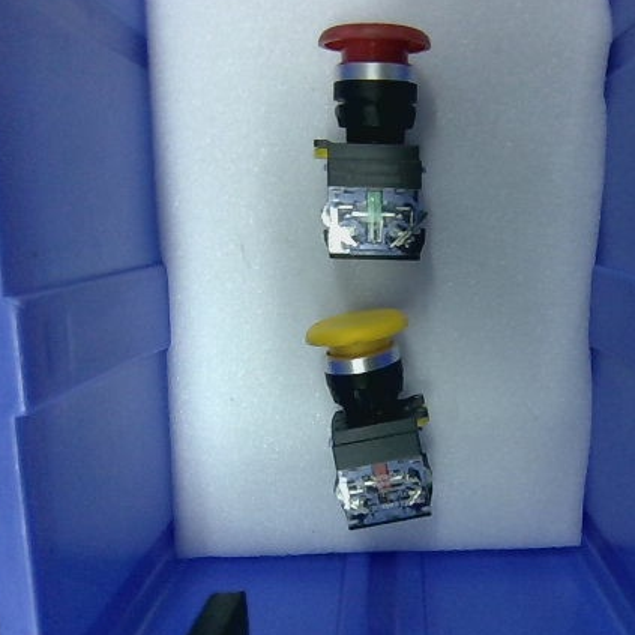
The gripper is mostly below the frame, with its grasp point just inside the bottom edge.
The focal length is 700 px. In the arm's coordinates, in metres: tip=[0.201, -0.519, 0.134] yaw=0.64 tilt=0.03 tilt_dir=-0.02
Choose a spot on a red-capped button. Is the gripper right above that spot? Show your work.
Red-capped button: pixel (359, 41)
Going straight down, the gripper lands at: (437, 452)
Gap right in the image ≈ -0.025 m
Gap up in the image ≈ 0.152 m
Image right, in the arm's axes = (cos(yaw), sin(yaw)) = (cos(0.64), sin(0.64)) = (0.802, 0.597)
Image up, in the arm's axes = (-sin(yaw), cos(yaw)) = (-0.597, 0.802)
Move = gap right × image right + gap up × image up = -0.025 × (0.802, 0.597) + 0.152 × (-0.597, 0.802) = (-0.111, 0.107) m
New position = tip + move = (0.201, -0.519) + (-0.111, 0.107) = (0.090, -0.412) m
Length of the move = √((-0.111)² + 0.107²) = 0.154 m
Lined up (within 0.02 m)? 0.154 ≥ 0.02, so no
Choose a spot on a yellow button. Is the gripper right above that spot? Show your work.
Yellow button: pixel (359, 334)
Going straight down, the gripper lands at: (437, 452)
Gap right in the image ≈ -0.028 m
Gap up in the image ≈ 0.055 m
Image right, in the arm's axes = (cos(yaw), sin(yaw)) = (cos(0.64), sin(0.64)) = (0.802, 0.597)
Image up, in the arm's axes = (-sin(yaw), cos(yaw)) = (-0.597, 0.802)
Move = gap right × image right + gap up × image up = -0.028 × (0.802, 0.597) + 0.055 × (-0.597, 0.802) = (-0.055, 0.027) m
New position = tip + move = (0.201, -0.519) + (-0.055, 0.027) = (0.146, -0.492) m
Length of the move = √((-0.055)² + 0.027²) = 0.061 m
Lined up (within 0.02 m)? 0.061 ≥ 0.02, so no
